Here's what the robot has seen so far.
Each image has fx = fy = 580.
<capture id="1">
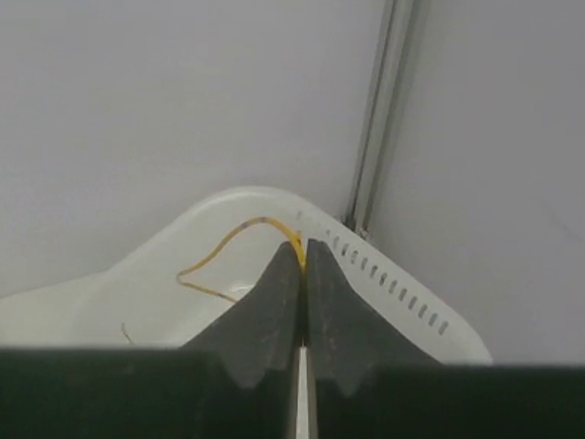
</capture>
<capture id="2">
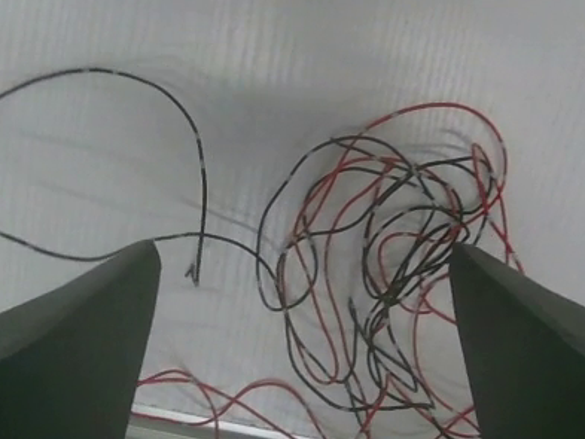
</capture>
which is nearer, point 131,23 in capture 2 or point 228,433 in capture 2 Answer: Point 131,23 in capture 2
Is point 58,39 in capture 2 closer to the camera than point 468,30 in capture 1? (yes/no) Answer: Yes
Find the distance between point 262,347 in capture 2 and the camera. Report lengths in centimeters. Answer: About 27.2 cm
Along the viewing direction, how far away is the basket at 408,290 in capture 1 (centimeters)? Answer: About 54.9 cm
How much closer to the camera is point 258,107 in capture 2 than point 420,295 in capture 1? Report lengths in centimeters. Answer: 30.1 cm
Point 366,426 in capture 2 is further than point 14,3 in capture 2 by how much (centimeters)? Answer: About 5.0 cm
